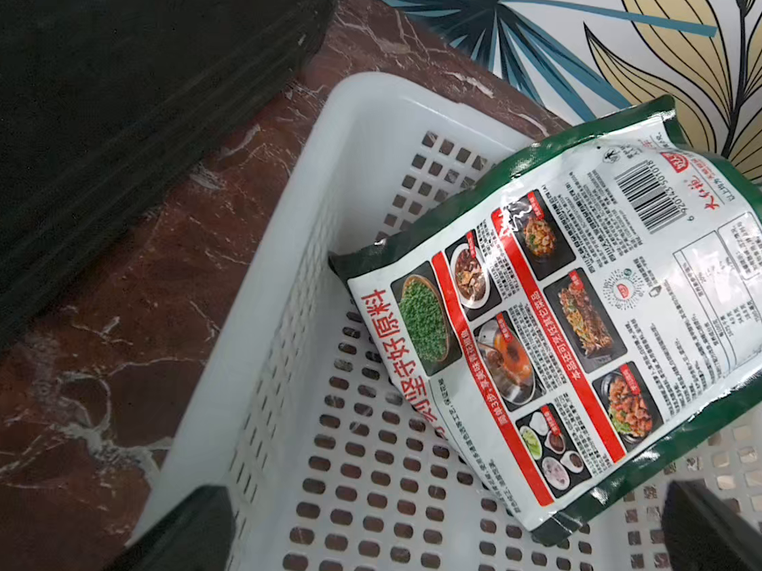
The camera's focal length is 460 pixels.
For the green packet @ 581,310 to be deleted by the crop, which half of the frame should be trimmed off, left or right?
right
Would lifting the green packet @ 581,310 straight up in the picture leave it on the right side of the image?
yes
